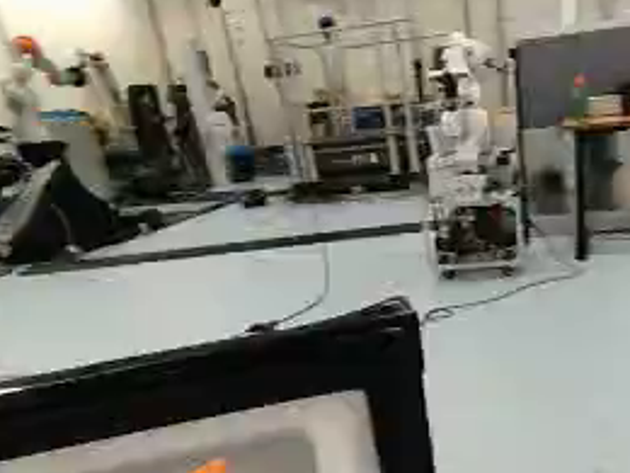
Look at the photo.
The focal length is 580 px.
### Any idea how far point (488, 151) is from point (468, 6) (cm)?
539.3 centimetres

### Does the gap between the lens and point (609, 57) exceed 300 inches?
no

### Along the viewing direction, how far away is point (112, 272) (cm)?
468.4 centimetres

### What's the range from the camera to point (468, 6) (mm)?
7641 millimetres

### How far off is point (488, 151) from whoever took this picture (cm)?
294.7 centimetres

